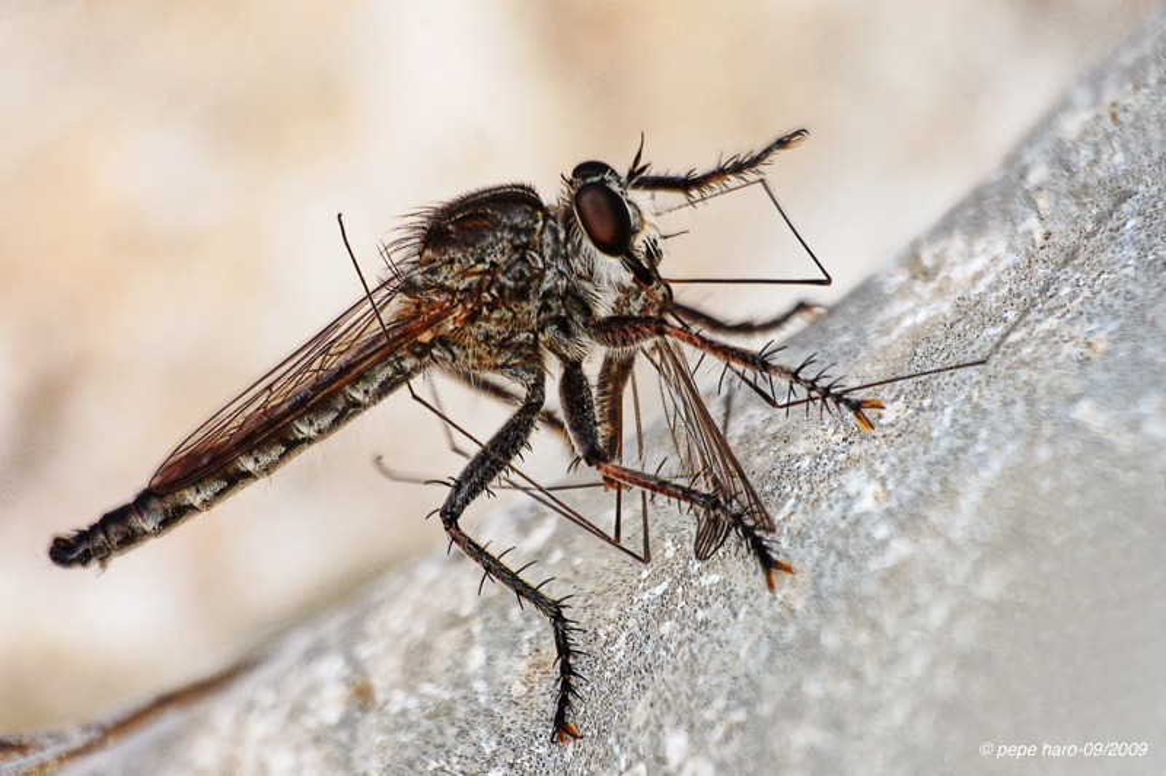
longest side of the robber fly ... 2.4 centimetres.
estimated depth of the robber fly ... 3.8 centimetres.
